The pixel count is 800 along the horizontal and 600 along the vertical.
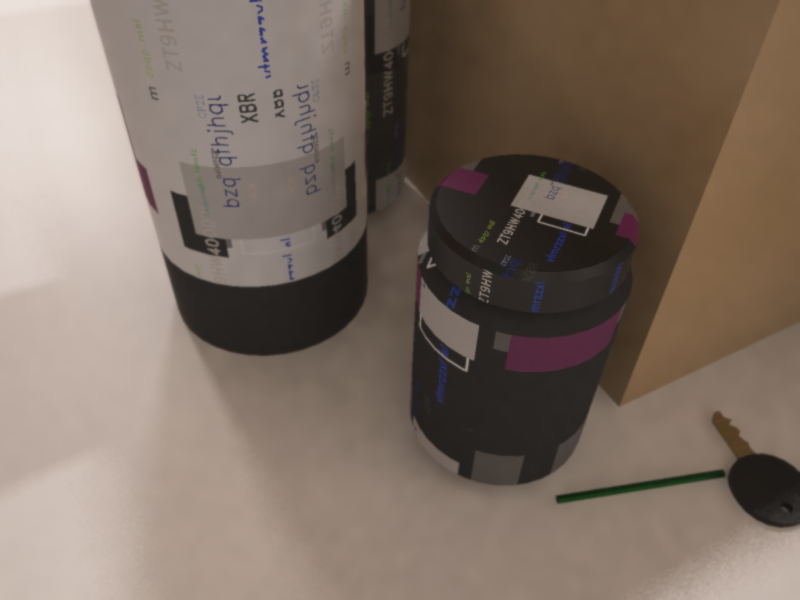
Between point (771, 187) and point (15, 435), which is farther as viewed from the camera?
point (15, 435)

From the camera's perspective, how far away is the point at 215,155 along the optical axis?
22.2cm

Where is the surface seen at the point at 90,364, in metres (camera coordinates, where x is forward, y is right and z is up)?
(0.285, -0.128, -0.027)

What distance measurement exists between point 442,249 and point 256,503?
117 millimetres

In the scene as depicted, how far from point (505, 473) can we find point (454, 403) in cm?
3.6

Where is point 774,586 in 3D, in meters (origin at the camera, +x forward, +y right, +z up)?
(0.224, 0.122, -0.093)

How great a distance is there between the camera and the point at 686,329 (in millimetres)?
259

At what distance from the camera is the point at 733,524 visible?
239 millimetres

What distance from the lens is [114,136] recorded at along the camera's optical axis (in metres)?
0.413

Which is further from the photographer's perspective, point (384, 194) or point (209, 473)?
point (384, 194)

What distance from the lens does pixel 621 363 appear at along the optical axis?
265 mm

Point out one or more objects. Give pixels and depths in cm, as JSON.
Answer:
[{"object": "jar", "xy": [516, 313], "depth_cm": 18.9}]

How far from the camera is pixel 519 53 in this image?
0.261 m

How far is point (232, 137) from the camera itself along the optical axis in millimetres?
218

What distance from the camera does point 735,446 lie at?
0.851 feet

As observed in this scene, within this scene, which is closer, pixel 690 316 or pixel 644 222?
pixel 644 222

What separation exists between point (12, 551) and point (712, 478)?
24.3cm

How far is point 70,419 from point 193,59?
0.488 ft
